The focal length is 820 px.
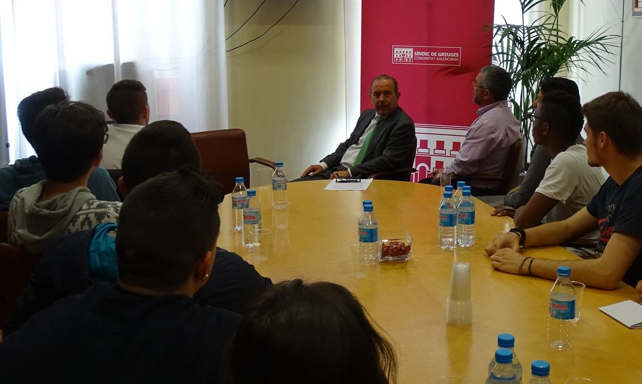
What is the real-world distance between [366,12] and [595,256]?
11.7 feet

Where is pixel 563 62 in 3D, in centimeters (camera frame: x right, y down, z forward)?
(170, -91, 565)

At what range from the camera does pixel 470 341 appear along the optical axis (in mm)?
2166

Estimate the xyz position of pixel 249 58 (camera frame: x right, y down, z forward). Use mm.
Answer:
(-554, -1051, 6568)

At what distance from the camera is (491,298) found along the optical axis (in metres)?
2.51

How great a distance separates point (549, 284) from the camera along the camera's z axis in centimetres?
265

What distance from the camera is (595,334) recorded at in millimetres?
2183

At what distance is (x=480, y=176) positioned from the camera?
4946 millimetres

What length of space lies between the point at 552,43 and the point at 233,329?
4984 millimetres

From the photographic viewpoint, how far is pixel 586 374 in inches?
76.0

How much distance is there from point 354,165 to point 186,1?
2028mm

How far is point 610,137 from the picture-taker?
2856mm

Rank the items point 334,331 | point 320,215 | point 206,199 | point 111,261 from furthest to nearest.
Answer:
point 320,215, point 111,261, point 206,199, point 334,331

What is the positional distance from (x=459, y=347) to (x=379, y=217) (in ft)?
5.07

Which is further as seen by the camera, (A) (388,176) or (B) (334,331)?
(A) (388,176)

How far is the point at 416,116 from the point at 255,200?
9.27 feet

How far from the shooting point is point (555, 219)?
12.3 ft

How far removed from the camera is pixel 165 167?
2814 millimetres

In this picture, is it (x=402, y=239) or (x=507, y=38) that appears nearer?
(x=402, y=239)

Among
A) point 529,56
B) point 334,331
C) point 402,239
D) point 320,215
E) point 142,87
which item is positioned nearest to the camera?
point 334,331

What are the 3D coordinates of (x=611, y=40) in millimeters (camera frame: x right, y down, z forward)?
(2118, -1112, 5836)

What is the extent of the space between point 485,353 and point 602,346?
0.32 m

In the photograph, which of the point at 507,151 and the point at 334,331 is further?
the point at 507,151
